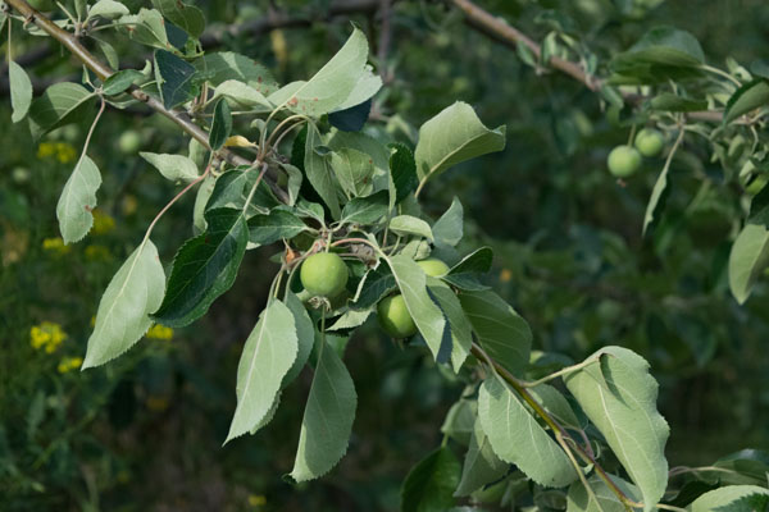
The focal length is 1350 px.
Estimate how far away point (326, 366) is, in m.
0.802
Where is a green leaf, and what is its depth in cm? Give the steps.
Position in the image: (326, 417)
Edges: (313, 478), (333, 350)
Apparent size = √((333 − 313)² + (478 − 350)²) = 130 px
True size ≈ 7.5 cm
Depth = focal length × true size ÷ apparent size = 1350 × 7.5 ÷ 130 = 77.9 cm
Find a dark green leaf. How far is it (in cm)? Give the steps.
Position in the image: (204, 268)
Edges: (168, 325), (240, 211)
Apparent size = √((240 − 168)² + (325 − 211)²) = 135 px
True size ≈ 7.5 cm
Depth = focal length × true size ÷ apparent size = 1350 × 7.5 ÷ 135 = 75.0 cm
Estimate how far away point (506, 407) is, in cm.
80.3
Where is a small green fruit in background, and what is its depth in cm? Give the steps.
Position in the image: (323, 274)
Edges: (299, 274), (347, 274)
Apparent size = 347 − 299 = 48 px
True size ≈ 2.7 cm
Depth = focal length × true size ÷ apparent size = 1350 × 2.7 ÷ 48 = 75.9 cm
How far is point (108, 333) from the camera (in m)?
0.783
